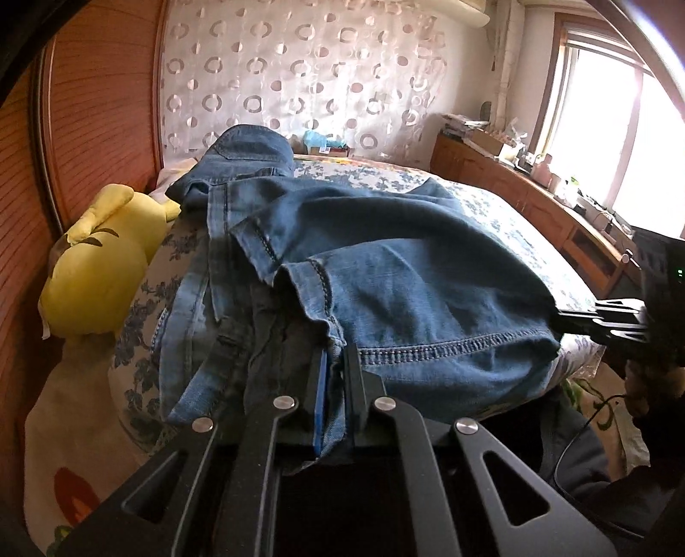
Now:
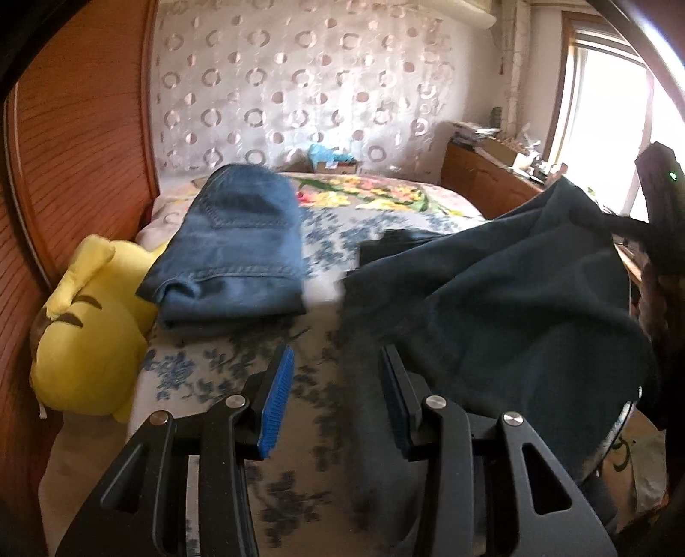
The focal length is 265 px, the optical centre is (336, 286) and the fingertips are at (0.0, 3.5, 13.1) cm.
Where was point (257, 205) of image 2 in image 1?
[261, 149]
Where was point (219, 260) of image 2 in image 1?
[232, 173]
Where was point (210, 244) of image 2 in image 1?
[225, 165]
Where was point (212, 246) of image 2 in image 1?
[226, 166]
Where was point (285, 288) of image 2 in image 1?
[284, 194]
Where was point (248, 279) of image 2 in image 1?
[254, 185]
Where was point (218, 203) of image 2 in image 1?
[229, 148]
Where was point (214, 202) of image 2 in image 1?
[227, 147]
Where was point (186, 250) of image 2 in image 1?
[206, 167]
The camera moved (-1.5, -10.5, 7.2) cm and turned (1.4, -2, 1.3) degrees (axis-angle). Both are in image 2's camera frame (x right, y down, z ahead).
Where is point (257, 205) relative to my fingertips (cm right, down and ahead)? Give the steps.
Match in image 1: (261, 149)
Lens distortion: too large to triangulate
Depth ≈ 29.8 cm
Right of the camera ≈ -9.4 cm
Down from the camera ≈ -9.8 cm
From the fingertips = (right, down, depth) - fingertips = (-9.4, -9.8, 29.8) - (0.0, 3.5, 13.1) = (-9.4, -13.3, 16.7) cm
Between the fingers? no
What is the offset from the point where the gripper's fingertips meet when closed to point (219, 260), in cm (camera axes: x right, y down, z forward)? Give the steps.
Match in image 1: (232, 173)
Lens distortion: too large to triangulate
Depth ≈ 22.4 cm
Right of the camera ≈ -10.6 cm
Down from the camera ≈ -2.4 cm
From the fingertips = (right, down, depth) - fingertips = (-10.6, -2.4, 22.4) - (0.0, 3.5, 13.1) = (-10.6, -5.9, 9.3) cm
Between the fingers? no
